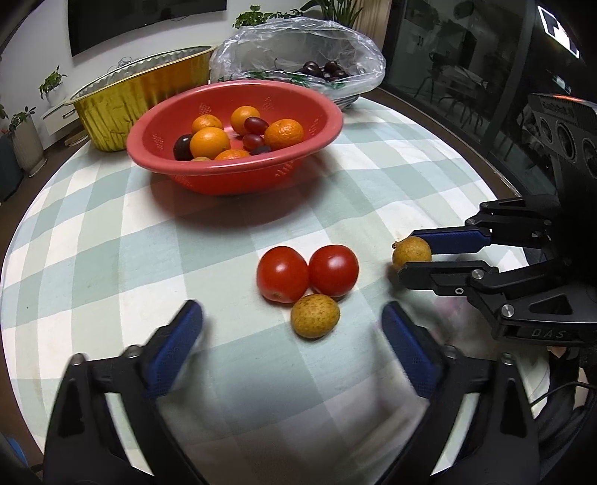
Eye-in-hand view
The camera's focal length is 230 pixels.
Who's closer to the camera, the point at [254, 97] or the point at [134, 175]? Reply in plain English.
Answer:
Between the point at [254, 97] and the point at [134, 175], the one closer to the camera is the point at [134, 175].
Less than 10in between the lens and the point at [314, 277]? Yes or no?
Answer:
yes
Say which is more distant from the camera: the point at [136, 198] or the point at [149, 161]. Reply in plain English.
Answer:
Comparing how far the point at [136, 198] and the point at [149, 161] are from the camera, the farther is the point at [136, 198].
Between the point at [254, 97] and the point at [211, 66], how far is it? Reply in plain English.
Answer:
The direct distance between the point at [211, 66] and the point at [254, 97] works out to 3.9in.
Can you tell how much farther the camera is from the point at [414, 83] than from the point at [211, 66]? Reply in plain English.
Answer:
Seen from the camera, the point at [414, 83] lies further off than the point at [211, 66] by about 62.4in.
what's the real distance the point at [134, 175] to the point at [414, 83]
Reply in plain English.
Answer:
The vector from the point at [134, 175] to the point at [414, 83] has a length of 109.3in.
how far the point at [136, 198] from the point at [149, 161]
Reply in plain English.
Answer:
Straight-line distance, the point at [136, 198] to the point at [149, 161]: 3.0in.
